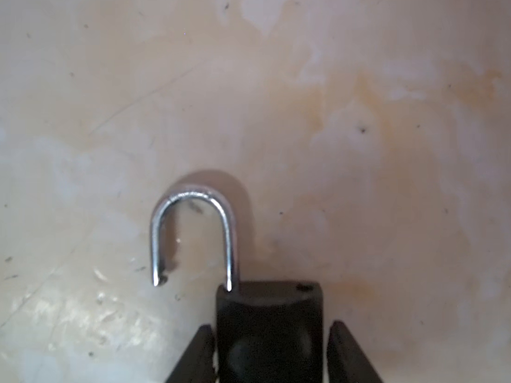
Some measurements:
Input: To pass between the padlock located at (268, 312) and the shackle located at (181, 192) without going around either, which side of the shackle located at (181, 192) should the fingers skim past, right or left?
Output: right
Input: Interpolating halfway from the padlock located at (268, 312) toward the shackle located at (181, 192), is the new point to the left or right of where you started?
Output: left
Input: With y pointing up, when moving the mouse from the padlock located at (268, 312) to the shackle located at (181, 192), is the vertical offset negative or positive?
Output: positive
